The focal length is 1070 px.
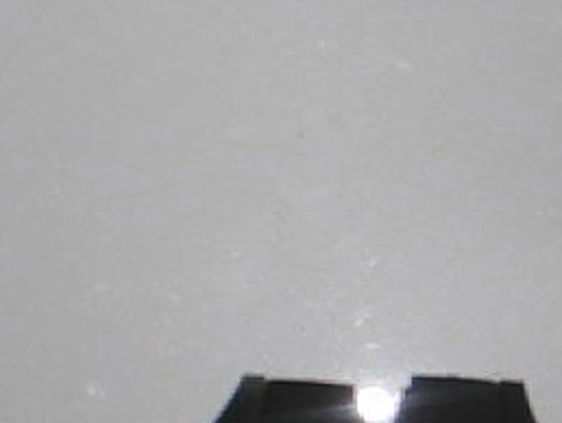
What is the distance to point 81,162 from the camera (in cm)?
44.6

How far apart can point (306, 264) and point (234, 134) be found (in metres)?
0.078

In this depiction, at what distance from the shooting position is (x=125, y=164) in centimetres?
44.2

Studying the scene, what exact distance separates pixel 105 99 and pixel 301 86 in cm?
8.5

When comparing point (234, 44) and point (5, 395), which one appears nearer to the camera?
point (5, 395)

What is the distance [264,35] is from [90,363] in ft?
0.601

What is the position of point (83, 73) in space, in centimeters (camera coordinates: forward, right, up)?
(48.4, -8.7, 6.1)

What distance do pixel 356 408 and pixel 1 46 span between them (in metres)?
0.425

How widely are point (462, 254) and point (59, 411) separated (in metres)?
0.152

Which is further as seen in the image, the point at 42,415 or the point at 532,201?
the point at 532,201

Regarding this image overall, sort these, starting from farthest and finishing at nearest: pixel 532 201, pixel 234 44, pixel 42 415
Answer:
pixel 234 44 > pixel 532 201 > pixel 42 415

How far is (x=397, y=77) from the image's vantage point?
46.1 centimetres

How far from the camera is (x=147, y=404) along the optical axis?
363 millimetres

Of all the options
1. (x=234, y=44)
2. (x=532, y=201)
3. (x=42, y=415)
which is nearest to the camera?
(x=42, y=415)

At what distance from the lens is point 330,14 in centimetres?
49.6

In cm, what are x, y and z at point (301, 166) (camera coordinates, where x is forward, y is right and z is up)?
(43.1, 0.8, 1.8)

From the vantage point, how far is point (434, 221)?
404 millimetres

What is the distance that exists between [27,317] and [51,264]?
0.024 m

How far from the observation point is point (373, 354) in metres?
0.366

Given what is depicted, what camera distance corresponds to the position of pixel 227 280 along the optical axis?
1.297 feet

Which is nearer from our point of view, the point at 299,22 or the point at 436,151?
the point at 436,151

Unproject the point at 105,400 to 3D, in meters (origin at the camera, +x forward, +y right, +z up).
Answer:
(0.366, -0.058, -0.063)

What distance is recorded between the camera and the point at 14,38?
1.662 feet
